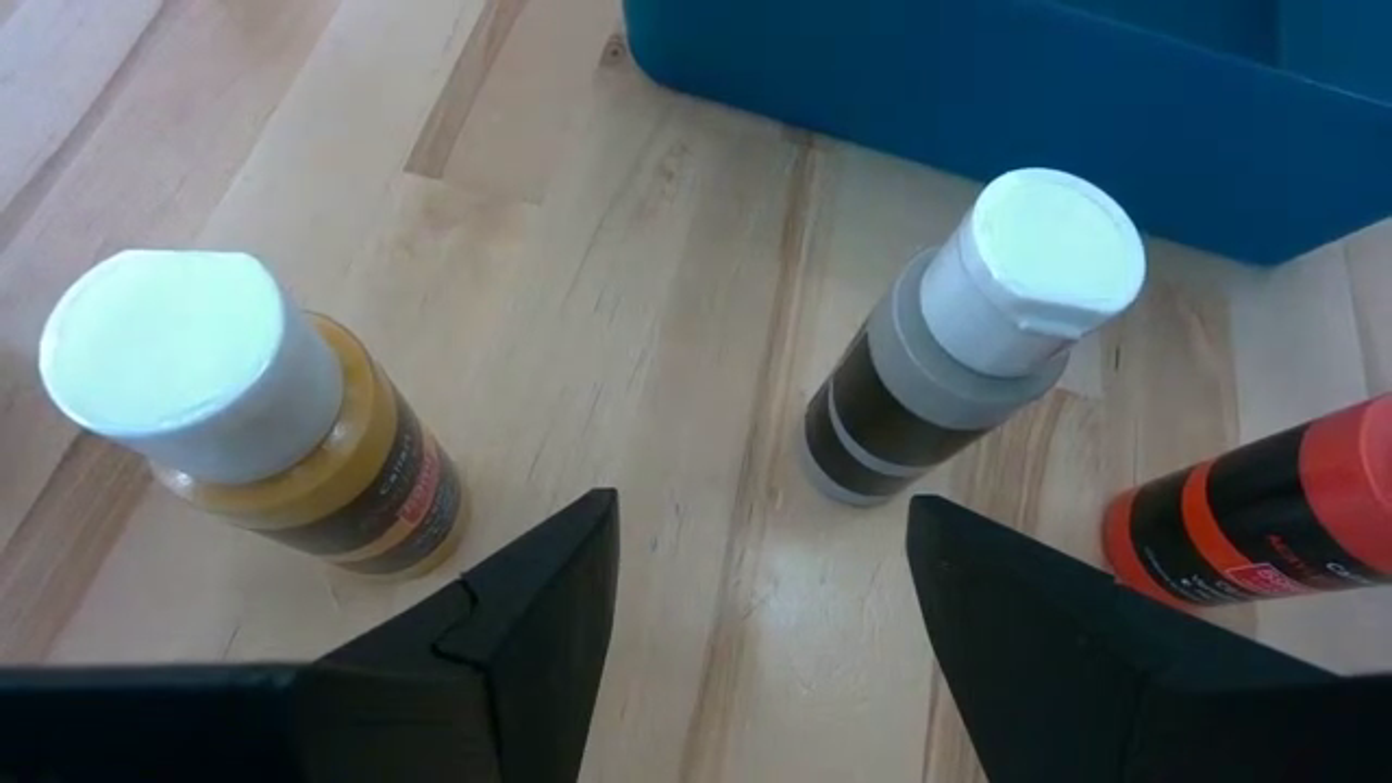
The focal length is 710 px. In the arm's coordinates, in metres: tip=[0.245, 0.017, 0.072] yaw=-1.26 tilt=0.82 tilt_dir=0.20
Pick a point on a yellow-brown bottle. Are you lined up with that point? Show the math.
Yellow-brown bottle: pixel (259, 425)
Spot straight below the gripper: (710, 607)
Gap right in the picture ≈ -0.068 m
Gap up in the picture ≈ 0.004 m
Picture right, in the arm's axes = (cos(yaw), sin(yaw)) = (cos(-1.26), sin(-1.26)) = (0.306, -0.952)
Picture up, in the arm's axes = (-sin(yaw), cos(yaw)) = (0.952, 0.306)
Move = gap right · picture right + gap up · picture up = -0.068 · (0.306, -0.952) + 0.004 · (0.952, 0.306) = (-0.017, 0.066) m
New position = tip + move = (0.245, 0.017) + (-0.017, 0.066) = (0.228, 0.083) m
Length of the move = √((-0.017)² + 0.066²) = 0.068 m
Lined up (within 0.02 m)? 0.068 ≥ 0.02, so no
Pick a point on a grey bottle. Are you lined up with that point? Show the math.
Grey bottle: pixel (971, 327)
Spot straight below the gripper: (710, 607)
Gap right in the picture ≈ 0.029 m
Gap up in the picture ≈ 0.025 m
Picture right, in the arm's axes = (cos(yaw), sin(yaw)) = (cos(-1.26), sin(-1.26)) = (0.306, -0.952)
Picture up, in the arm's axes = (-sin(yaw), cos(yaw)) = (0.952, 0.306)
Move = gap right · picture right + gap up · picture up = 0.029 · (0.306, -0.952) + 0.025 · (0.952, 0.306) = (0.033, -0.020) m
New position = tip + move = (0.245, 0.017) + (0.033, -0.020) = (0.278, -0.003) m
Length of the move = √(0.033² + (-0.020)²) = 0.039 m
Lined up (within 0.02 m)? 0.039 ≥ 0.02, so no
